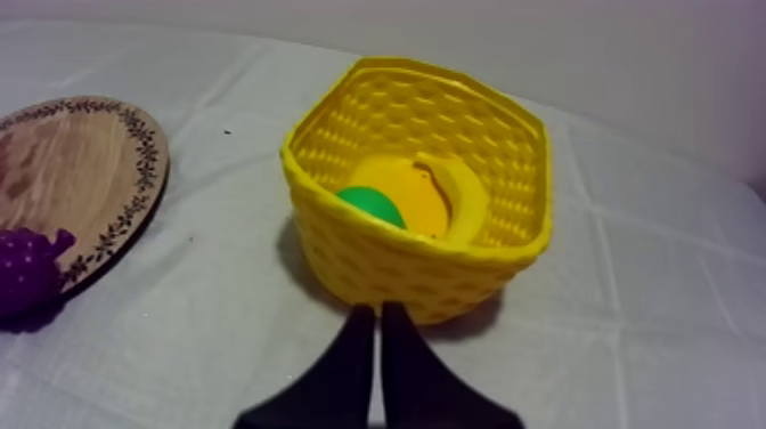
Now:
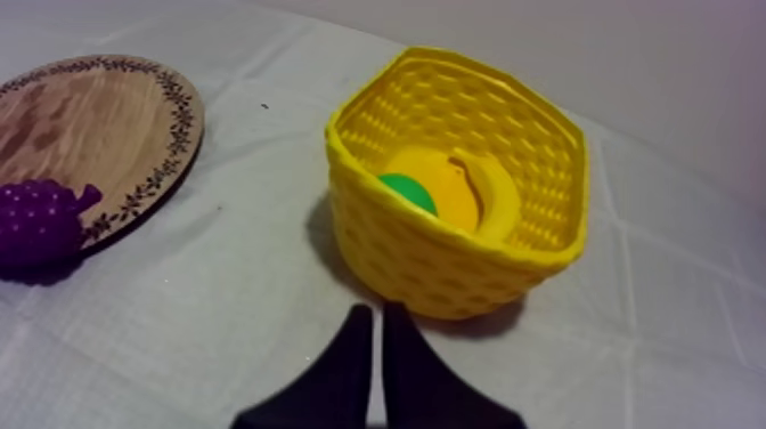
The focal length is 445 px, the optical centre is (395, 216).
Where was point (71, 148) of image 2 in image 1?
[43, 195]
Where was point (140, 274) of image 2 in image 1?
[121, 311]
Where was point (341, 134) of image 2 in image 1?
[297, 153]
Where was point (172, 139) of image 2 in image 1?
[139, 176]
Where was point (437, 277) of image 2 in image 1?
[406, 284]
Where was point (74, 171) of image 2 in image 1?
[48, 217]
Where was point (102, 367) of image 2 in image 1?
[92, 407]
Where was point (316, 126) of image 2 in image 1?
[279, 146]
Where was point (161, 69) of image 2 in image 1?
[123, 106]
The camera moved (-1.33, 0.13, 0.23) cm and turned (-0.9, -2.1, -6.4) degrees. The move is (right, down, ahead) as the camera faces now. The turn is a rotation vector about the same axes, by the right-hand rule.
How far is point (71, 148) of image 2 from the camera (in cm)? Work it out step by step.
Same point in image 1: (43, 195)
Lens distortion: too large to triangulate
Depth ≈ 32.4 cm
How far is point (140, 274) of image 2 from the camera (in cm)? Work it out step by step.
Same point in image 1: (121, 311)
Lens distortion: too large to triangulate
Depth ≈ 27.1 cm
